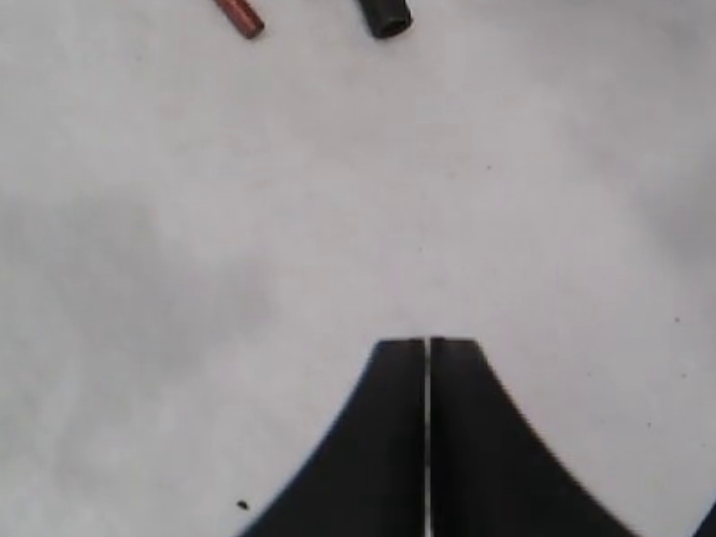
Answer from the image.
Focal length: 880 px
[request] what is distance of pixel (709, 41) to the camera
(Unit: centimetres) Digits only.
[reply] 43.4
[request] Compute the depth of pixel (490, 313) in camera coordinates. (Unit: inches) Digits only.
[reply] 13.5
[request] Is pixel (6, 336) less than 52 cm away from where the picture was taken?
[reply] Yes
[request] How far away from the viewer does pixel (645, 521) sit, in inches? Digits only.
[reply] 13.5
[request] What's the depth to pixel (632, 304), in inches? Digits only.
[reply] 14.5
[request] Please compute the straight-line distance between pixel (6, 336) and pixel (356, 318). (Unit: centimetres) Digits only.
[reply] 11.3
